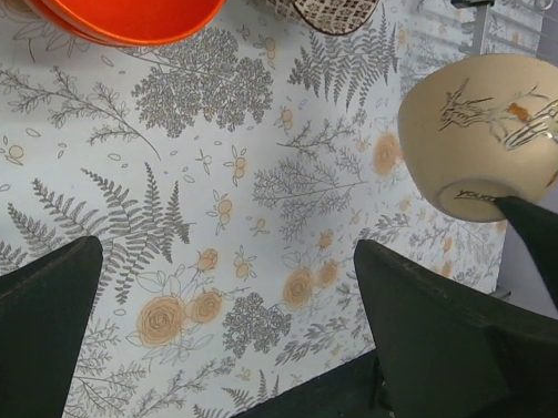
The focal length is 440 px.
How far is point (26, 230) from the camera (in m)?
0.26
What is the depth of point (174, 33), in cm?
20.2
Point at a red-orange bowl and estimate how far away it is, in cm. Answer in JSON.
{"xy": [38, 7], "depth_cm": 18.7}
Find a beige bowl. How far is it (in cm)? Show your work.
Location: (489, 126)
Edge pixels: (461, 61), (529, 201)
Apparent size = √((529 - 461)² + (201 - 61)²) = 156 px
True size ≈ 9.1 cm
Depth = focal length · true size / apparent size = 440 · 9.1 / 156 = 25.7 cm
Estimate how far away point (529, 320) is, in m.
0.08
